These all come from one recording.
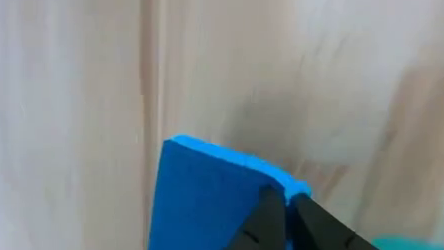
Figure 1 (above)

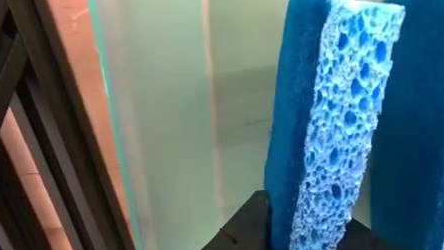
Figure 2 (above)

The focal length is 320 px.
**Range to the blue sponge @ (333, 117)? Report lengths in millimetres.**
62 millimetres.

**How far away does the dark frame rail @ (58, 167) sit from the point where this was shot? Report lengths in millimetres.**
158 millimetres.

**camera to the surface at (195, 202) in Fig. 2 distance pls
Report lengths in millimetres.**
169 millimetres.

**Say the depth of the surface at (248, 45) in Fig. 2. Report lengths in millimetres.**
138 millimetres.

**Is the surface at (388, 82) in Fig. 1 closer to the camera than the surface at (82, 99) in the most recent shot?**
Yes.

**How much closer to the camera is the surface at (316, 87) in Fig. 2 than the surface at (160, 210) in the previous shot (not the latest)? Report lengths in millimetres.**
68 millimetres.

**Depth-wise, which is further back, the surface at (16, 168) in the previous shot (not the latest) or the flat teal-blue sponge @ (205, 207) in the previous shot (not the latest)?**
The surface at (16, 168) in the previous shot (not the latest).

